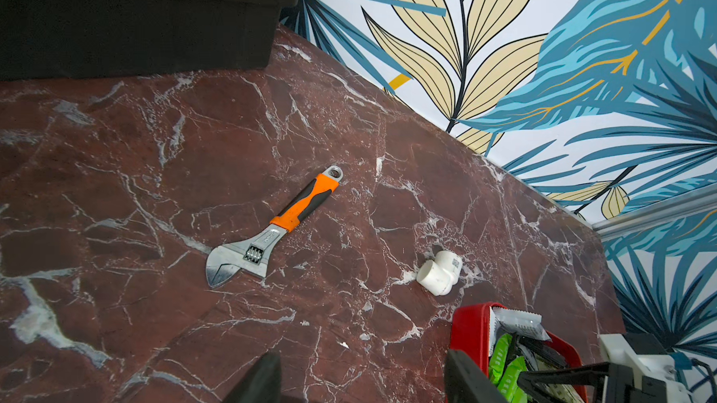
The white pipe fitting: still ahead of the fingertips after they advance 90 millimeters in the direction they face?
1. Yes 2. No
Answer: 1
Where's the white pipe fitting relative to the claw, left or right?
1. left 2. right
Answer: 2
